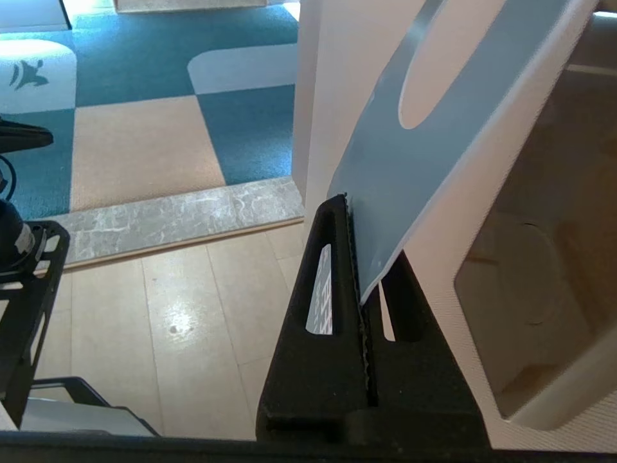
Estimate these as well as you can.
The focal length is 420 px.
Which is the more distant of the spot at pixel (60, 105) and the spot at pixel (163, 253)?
It's the spot at pixel (60, 105).
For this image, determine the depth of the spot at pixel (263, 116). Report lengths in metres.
Roughly 1.90 m from the viewpoint.
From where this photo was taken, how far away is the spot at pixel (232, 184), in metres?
Approximately 1.55 m.
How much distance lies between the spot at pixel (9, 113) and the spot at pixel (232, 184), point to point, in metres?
Straight line: 1.14 m.
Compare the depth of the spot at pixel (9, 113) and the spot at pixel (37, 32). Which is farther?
The spot at pixel (37, 32) is farther.
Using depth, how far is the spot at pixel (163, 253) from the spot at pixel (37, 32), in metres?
Around 2.04 m, point to point.
